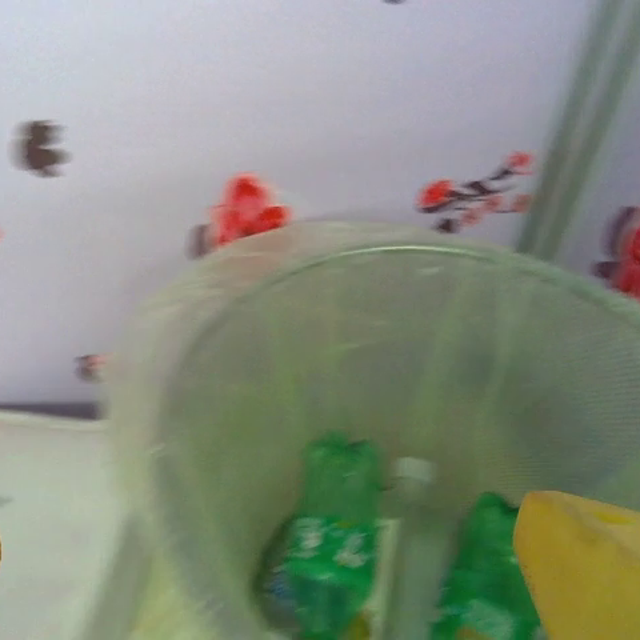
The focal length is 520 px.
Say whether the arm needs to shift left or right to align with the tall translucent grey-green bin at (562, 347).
right
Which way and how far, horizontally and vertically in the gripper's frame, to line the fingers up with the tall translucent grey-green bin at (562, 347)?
right by 184 mm and down by 69 mm
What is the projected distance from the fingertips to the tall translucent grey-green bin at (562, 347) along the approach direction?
~199 mm
